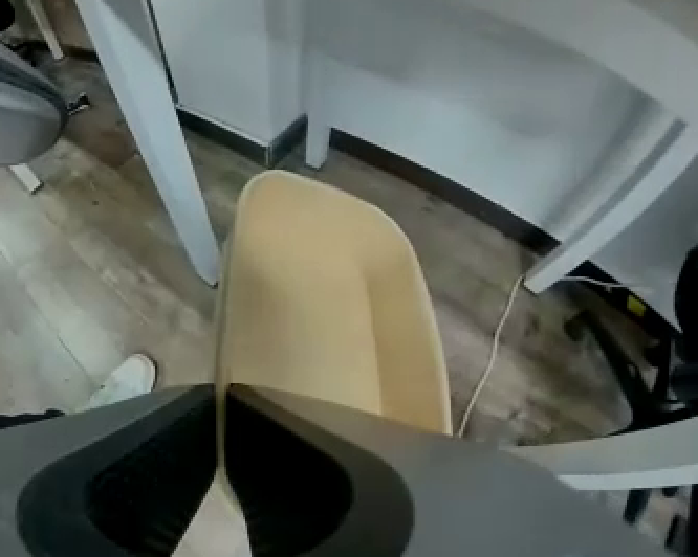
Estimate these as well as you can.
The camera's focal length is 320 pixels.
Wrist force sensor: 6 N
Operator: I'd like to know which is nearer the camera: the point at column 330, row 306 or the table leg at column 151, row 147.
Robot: the point at column 330, row 306
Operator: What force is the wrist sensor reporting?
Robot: The wrist force sensor reads 6 N.
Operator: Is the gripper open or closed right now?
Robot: The gripper looks closed, with its fingers on either side of the edge of the tan object.
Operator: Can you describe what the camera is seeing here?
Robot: The view looks down at a wood-look floor with white furniture legs and pale upright surfaces behind them. A smooth tan object, which looks like a chair seat or back, is in the middle by the gripper. A white shoe, a white cable and parts of dark and grey chairs are around the edges.
